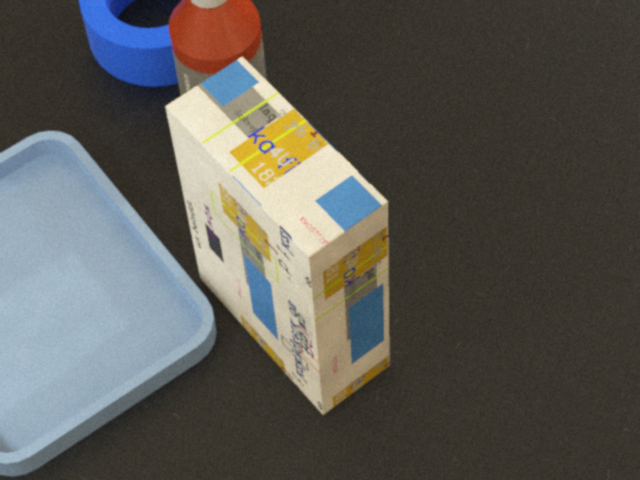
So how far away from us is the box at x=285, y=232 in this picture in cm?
97.1
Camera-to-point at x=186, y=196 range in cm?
110.6
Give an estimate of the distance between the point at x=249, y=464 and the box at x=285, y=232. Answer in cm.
22.3
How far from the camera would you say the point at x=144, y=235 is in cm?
120.2
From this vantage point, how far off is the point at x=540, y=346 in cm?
116.4
